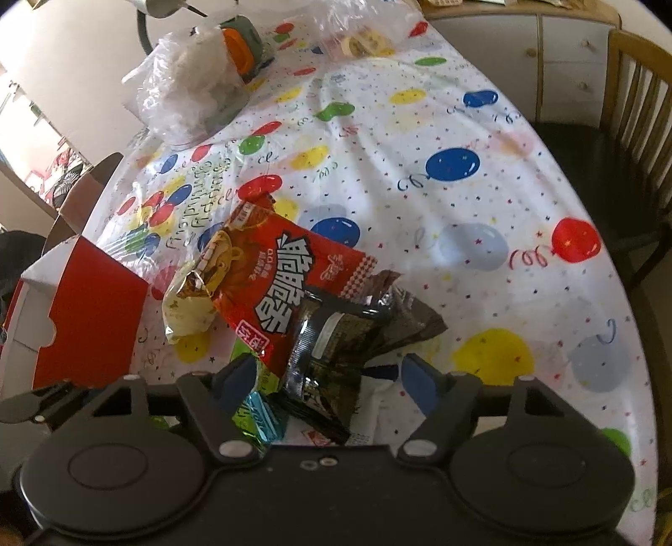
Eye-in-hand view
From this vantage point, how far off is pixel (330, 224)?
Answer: 10.4 in.
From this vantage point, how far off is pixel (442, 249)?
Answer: 8.5 in.
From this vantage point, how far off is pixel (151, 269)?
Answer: 13.2 in.
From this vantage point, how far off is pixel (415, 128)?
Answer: 11.4 in.
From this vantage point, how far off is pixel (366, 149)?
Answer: 11.7 in.
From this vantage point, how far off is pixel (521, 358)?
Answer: 6.4 in.
